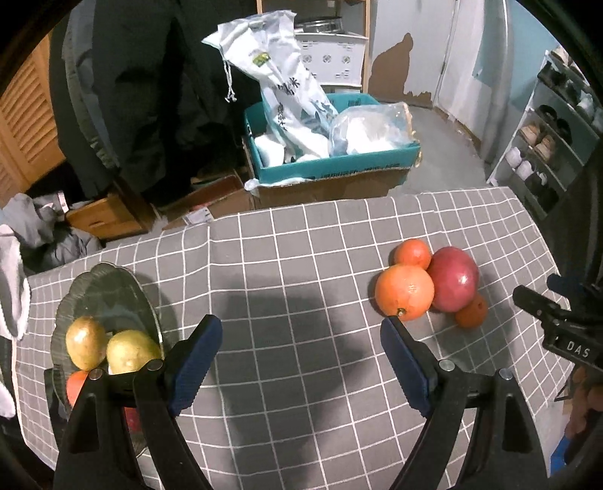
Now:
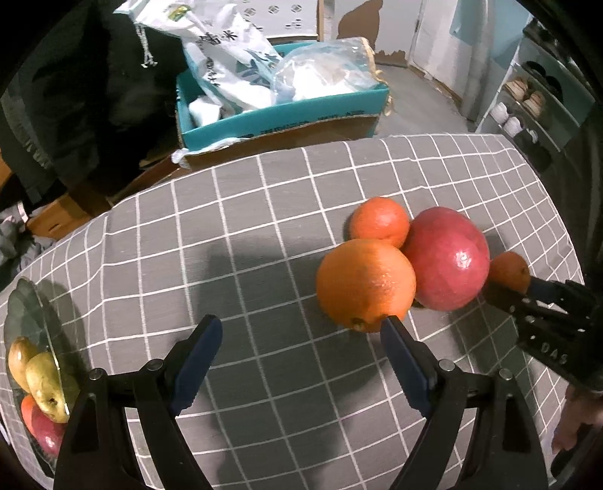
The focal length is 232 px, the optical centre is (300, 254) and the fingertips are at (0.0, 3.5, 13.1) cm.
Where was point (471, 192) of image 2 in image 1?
[476, 235]
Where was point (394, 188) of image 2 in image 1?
[422, 232]
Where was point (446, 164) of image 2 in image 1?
[459, 215]
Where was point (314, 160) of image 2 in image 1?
[371, 209]
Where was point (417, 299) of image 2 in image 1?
[433, 304]
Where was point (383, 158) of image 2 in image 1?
[416, 210]
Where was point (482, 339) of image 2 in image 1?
[476, 340]
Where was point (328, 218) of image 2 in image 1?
[379, 250]
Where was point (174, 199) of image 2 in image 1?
[272, 224]
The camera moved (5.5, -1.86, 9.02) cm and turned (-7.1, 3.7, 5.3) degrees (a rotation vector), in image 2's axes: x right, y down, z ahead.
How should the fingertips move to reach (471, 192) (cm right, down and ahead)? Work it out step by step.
Same point in image 1: (476, 235)
Lens distortion: too large to triangulate
Estimated depth ≈ 21.2 cm
Right of the camera ≈ 20.3 cm
Down from the camera ≈ -7.4 cm
From the fingertips = (right, down, depth) - fingertips = (20.3, -7.4, 21.2) - (0.0, 3.5, 13.1) = (20.3, -10.9, 8.1) cm
Between the fingers? no
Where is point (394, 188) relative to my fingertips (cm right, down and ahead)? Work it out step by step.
Same point in image 1: (422, 232)
Lens distortion: too large to triangulate
Estimated depth ≈ 20.0 cm
Right of the camera ≈ 8.9 cm
Down from the camera ≈ -6.2 cm
From the fingertips = (right, down, depth) - fingertips = (8.9, -6.2, 20.0) - (0.0, 3.5, 13.1) = (8.9, -9.7, 6.9) cm
Between the fingers? no
